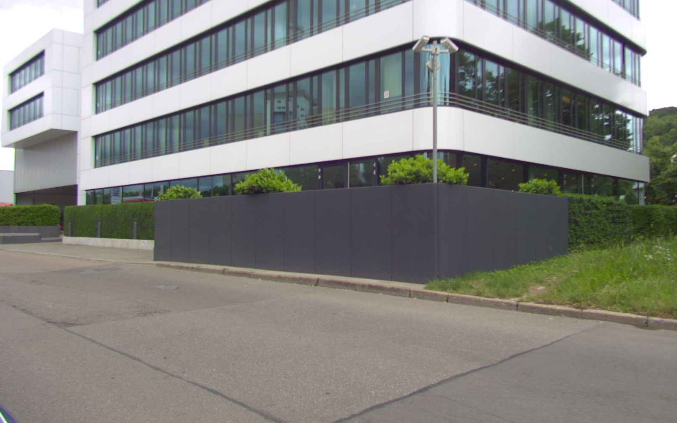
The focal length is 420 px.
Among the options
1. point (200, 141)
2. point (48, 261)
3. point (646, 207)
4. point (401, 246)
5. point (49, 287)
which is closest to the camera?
point (401, 246)

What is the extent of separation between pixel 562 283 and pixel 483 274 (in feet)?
5.05

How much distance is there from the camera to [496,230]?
898 centimetres

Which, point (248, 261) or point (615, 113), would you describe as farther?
point (615, 113)

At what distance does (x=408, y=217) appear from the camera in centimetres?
803

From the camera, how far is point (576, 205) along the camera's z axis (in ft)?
39.4

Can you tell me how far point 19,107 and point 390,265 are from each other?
44.6m

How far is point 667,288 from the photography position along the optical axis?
20.3 feet

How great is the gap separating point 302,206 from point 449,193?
343 centimetres

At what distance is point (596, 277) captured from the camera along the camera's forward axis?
709cm

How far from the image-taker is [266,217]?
34.4ft

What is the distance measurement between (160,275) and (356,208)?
18.0 ft

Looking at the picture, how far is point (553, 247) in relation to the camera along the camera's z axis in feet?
35.1

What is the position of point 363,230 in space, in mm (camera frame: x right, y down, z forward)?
(518, 382, 8668)

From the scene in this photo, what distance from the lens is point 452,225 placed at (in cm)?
797

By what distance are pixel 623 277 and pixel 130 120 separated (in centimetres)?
2616

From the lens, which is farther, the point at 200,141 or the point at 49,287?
the point at 200,141

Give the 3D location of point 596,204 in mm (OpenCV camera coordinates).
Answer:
(7973, -216, 13061)

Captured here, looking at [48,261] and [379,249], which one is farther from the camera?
[48,261]

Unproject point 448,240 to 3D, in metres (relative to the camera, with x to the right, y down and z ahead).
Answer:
(2.04, 0.52, 7.83)

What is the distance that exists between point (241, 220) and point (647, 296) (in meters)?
8.60

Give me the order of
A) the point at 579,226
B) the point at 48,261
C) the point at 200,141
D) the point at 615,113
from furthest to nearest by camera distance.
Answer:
the point at 615,113
the point at 200,141
the point at 48,261
the point at 579,226

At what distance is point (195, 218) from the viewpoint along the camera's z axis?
40.5 ft
